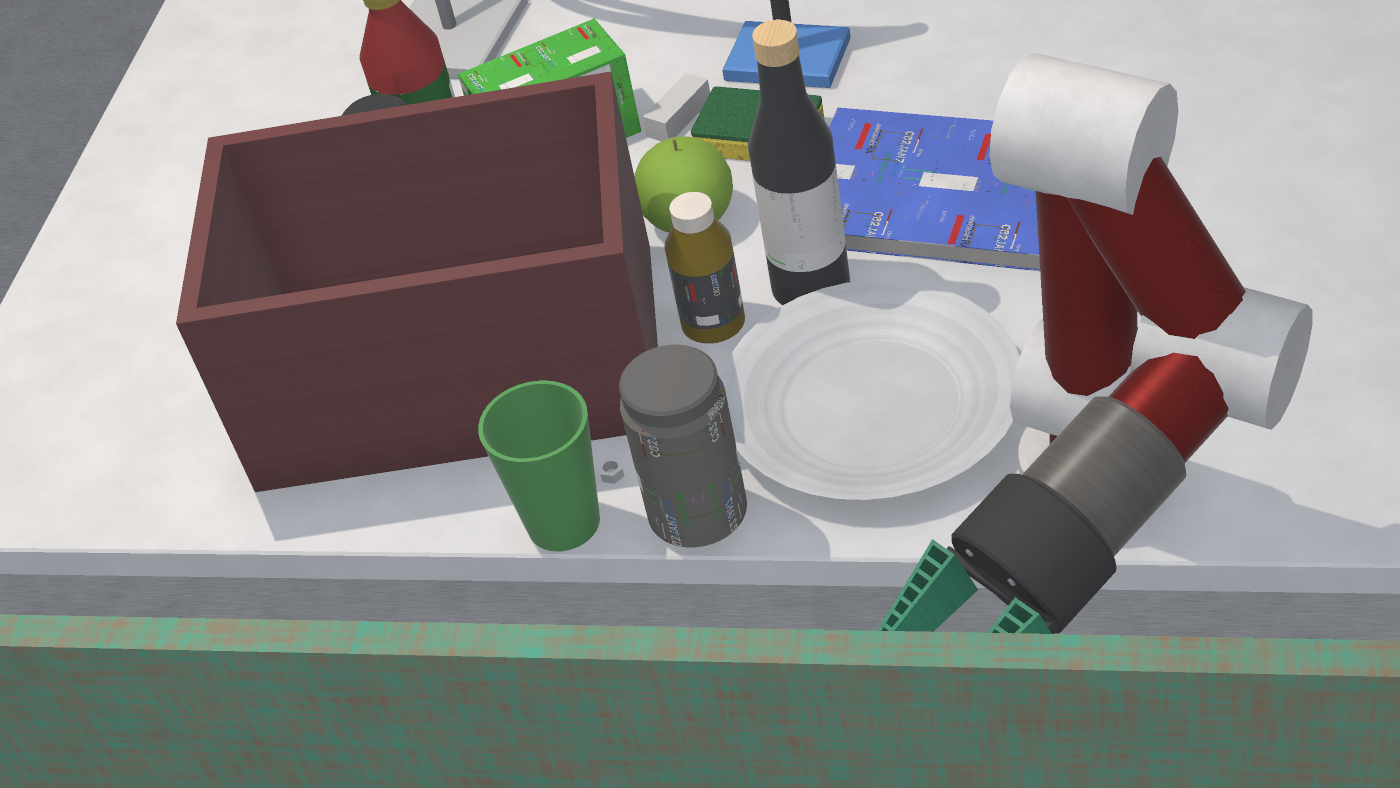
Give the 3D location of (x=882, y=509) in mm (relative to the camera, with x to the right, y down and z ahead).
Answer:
(123, 78, 1314)

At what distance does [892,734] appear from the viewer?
3.108ft

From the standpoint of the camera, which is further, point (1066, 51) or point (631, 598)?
point (631, 598)

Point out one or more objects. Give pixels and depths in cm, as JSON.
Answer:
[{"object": "bottle", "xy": [794, 173], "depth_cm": 136.3}, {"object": "block", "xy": [676, 107], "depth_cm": 162.0}]

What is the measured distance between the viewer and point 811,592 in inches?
84.42

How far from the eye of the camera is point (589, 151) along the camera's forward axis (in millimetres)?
1450

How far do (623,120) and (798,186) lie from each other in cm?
29.5

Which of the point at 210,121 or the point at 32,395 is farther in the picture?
the point at 210,121

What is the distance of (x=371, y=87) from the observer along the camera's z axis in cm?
153.2

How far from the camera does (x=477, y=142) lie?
4.714ft

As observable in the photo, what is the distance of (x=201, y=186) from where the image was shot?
1.392 meters

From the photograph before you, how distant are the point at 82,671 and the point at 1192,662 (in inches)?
21.77

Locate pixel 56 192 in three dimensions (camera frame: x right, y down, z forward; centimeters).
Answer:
(-94.2, -29.5, 286.4)

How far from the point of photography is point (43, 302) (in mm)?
1598

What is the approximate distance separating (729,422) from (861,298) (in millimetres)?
217

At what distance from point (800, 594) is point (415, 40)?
2.859ft

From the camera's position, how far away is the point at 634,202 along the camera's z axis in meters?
1.444
